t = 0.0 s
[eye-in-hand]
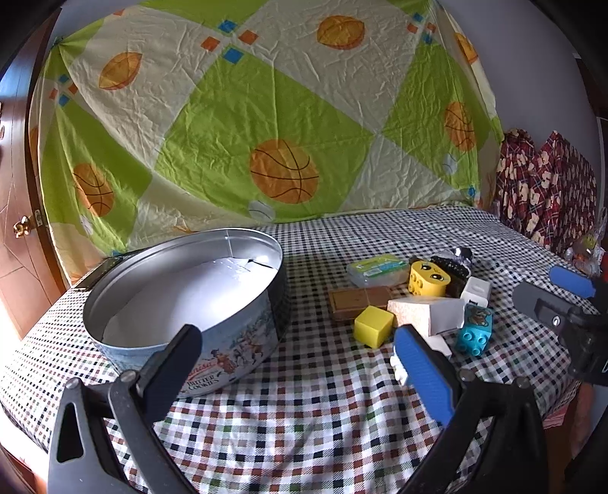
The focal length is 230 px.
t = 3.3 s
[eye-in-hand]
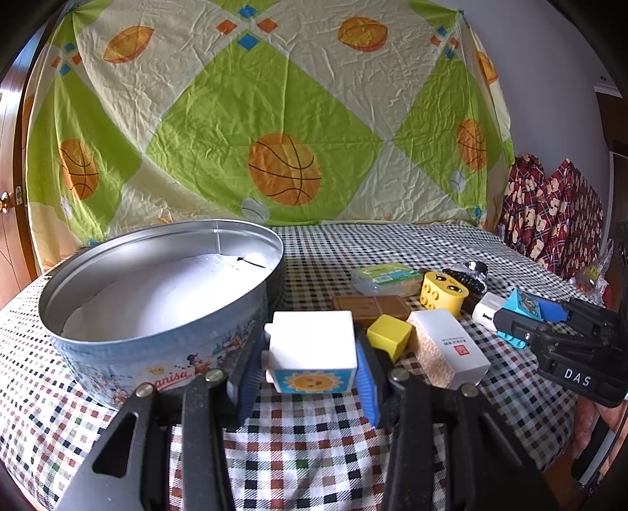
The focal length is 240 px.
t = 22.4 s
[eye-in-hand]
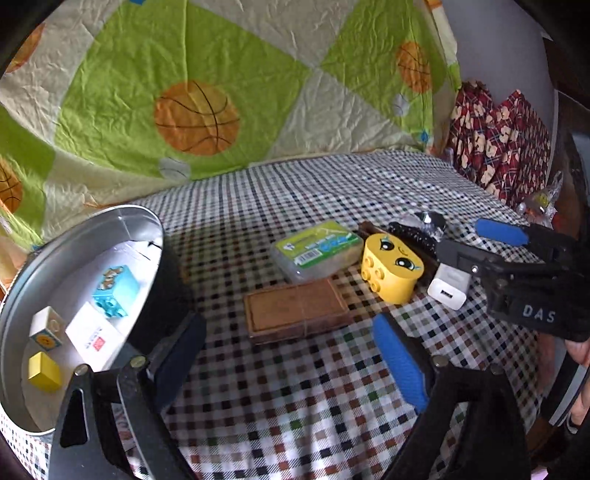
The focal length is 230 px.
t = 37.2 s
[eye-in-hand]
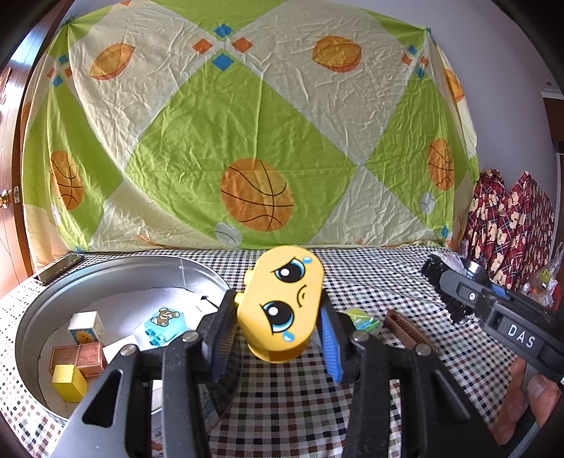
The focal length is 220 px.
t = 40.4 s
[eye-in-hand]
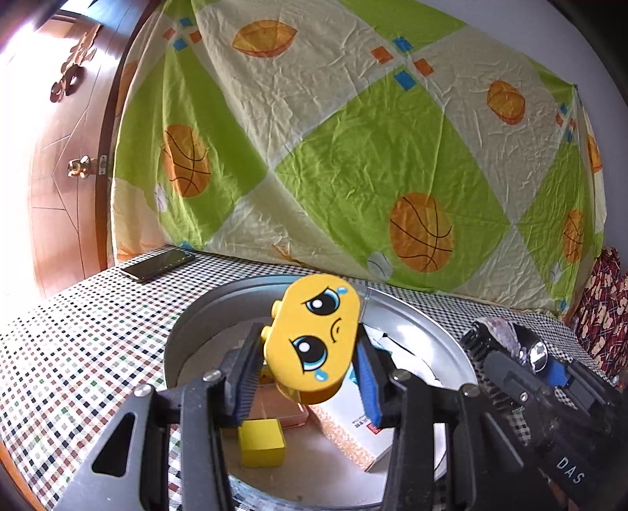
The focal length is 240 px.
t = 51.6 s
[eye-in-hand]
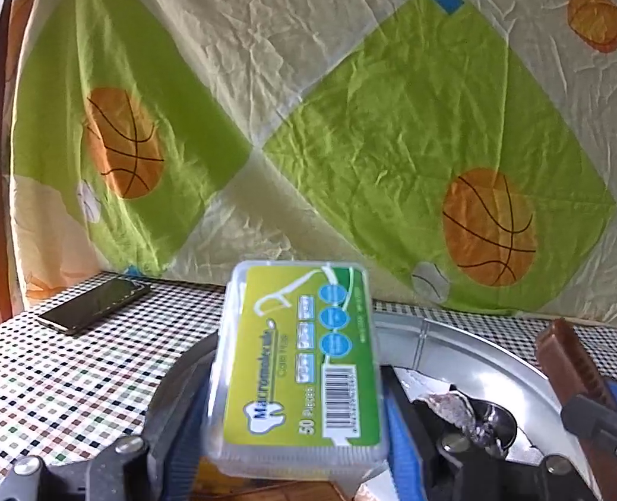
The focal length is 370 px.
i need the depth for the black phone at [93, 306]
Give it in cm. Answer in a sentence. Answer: From the viewpoint of this photo, the black phone at [93, 306] is 39.2 cm away.
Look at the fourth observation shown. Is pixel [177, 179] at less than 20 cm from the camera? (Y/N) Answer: N
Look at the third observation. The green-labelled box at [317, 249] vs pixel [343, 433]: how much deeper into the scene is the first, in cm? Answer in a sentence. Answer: Seen from the camera, the green-labelled box at [317, 249] lies further off than pixel [343, 433] by about 9.6 cm.
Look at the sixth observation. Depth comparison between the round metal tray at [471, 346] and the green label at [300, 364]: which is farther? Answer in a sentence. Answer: Looking at the round metal tray at [471, 346] and the green label at [300, 364], the one further back is the round metal tray.
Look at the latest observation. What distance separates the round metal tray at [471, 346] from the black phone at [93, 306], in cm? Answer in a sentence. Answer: distance from the round metal tray at [471, 346] to the black phone at [93, 306] is roughly 42.1 cm
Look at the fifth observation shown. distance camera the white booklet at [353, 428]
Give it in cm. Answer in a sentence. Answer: The z-distance from the camera to the white booklet at [353, 428] is 14.0 cm.
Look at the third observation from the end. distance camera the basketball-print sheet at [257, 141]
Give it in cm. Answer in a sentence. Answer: Along the camera's viewing axis, the basketball-print sheet at [257, 141] is 40.5 cm out.
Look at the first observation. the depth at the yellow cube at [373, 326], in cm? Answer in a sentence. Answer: The range from the camera to the yellow cube at [373, 326] is 19.6 cm.
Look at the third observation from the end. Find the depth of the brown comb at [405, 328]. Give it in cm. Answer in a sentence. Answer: The brown comb at [405, 328] is at a depth of 22.2 cm.
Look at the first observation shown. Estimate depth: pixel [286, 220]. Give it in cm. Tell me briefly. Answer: From the lens, pixel [286, 220] is about 57.3 cm away.
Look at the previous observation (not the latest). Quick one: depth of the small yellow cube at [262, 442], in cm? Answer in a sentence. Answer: The depth at the small yellow cube at [262, 442] is 11.8 cm.
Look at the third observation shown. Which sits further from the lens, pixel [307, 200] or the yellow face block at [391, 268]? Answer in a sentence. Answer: Out of the yellow face block at [391, 268] and pixel [307, 200], the one further from the camera is pixel [307, 200].
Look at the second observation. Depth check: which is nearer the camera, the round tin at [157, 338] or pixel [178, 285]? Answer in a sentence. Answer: Between the round tin at [157, 338] and pixel [178, 285], the one more in the foreground is the round tin at [157, 338].
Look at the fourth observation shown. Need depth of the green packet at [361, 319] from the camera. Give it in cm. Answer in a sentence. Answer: The distance from the camera to the green packet at [361, 319] comes out to 23.0 cm.
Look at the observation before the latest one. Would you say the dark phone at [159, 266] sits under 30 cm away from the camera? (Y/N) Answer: N
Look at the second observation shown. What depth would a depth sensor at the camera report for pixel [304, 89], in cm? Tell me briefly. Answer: The depth at pixel [304, 89] is 40.0 cm.
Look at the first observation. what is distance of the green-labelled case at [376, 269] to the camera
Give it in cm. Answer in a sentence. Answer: The depth at the green-labelled case at [376, 269] is 28.4 cm.
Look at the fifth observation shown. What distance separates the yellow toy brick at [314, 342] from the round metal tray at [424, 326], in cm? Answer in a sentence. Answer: The Euclidean distance from the yellow toy brick at [314, 342] to the round metal tray at [424, 326] measures 20.0 cm.
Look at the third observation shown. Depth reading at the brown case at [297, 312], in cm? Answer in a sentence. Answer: The brown case at [297, 312] lies at roughly 15.7 cm from the camera.
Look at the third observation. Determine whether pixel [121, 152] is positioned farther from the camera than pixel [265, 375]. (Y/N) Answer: Y
